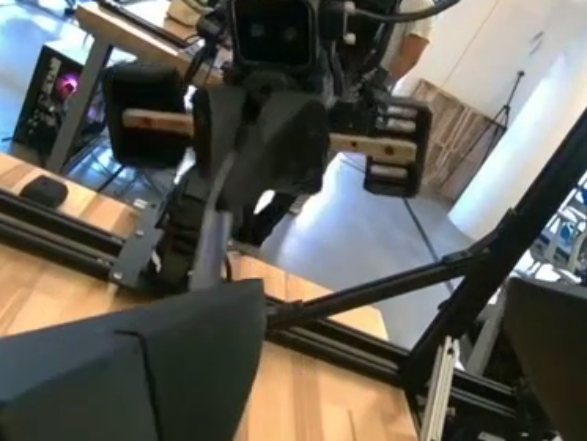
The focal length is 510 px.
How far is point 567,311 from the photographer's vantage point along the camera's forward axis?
0.261 ft

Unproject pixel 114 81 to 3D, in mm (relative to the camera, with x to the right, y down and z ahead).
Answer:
(-97, -76, 287)

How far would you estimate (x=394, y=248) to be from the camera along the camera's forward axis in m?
3.549

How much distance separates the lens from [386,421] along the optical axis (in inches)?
25.04

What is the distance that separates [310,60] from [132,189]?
7.083ft

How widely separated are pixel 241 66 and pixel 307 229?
2873 millimetres

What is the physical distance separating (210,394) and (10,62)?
371.7cm

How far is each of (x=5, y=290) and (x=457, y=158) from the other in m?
5.047

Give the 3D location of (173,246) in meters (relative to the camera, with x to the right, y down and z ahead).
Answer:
(-0.139, 0.031, 0.618)

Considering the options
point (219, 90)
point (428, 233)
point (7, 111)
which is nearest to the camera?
point (219, 90)

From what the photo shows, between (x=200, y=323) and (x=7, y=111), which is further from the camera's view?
(x=7, y=111)

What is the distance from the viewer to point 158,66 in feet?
0.947

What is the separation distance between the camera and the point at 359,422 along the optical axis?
2.009 feet

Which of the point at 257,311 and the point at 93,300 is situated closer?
the point at 257,311

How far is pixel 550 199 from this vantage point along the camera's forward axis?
58.8 centimetres

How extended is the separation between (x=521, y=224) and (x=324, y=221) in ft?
9.168

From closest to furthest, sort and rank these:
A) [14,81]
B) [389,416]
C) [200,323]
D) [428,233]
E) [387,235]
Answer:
1. [200,323]
2. [389,416]
3. [14,81]
4. [387,235]
5. [428,233]

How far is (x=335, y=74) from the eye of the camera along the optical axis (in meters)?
0.306

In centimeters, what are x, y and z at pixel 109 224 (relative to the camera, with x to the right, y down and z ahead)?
(-24.5, 0.5, 71.2)

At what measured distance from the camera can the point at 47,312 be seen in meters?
0.543

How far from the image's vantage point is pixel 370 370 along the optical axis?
70.0 cm

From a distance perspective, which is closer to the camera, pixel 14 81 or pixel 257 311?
pixel 257 311

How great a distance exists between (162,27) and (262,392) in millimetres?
1639
